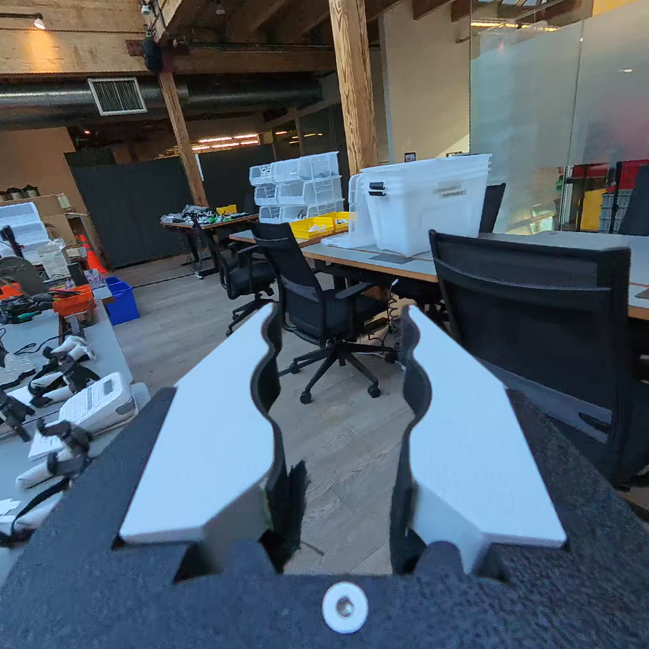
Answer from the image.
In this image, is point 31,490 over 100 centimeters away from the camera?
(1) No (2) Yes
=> 1
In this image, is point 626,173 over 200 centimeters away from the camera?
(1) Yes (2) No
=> 1
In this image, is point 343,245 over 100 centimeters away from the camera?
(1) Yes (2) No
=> 1
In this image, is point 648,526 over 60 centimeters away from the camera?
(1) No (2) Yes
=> 2
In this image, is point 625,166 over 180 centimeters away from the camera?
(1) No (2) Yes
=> 2
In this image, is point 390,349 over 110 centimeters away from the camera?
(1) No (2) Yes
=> 2
